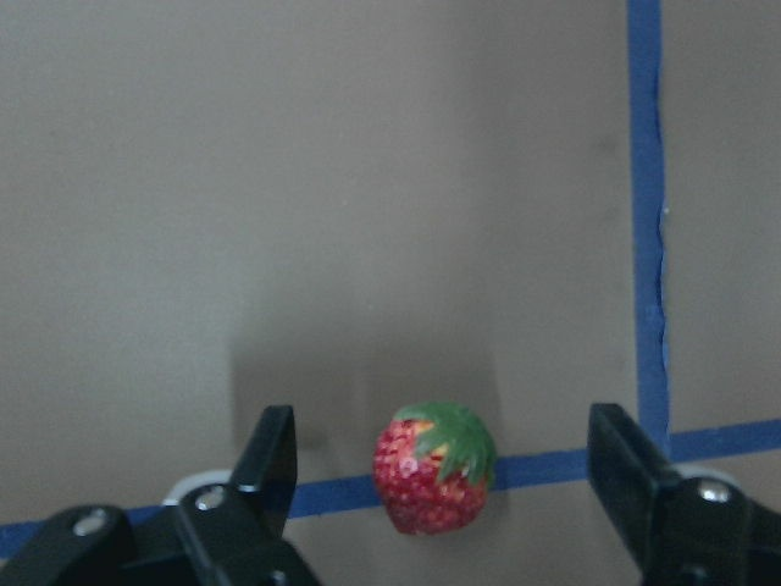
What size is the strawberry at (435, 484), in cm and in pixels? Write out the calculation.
Physical size: about 3.2 cm
Opposite edges: (435, 403), (435, 532)
Size in the image = 532 - 403 = 129 px
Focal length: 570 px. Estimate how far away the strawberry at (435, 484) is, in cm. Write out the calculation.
Distance from the camera = focal length * physical size / size in the image = 570 * 3.2 / 129 = 14.1 cm
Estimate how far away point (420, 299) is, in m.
0.157
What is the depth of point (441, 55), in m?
0.151
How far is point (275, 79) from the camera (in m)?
0.147
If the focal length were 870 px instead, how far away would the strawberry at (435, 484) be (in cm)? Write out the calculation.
Distance from the camera = focal length * physical size / size in the image = 870 * 3.2 / 129 = 21.6 cm
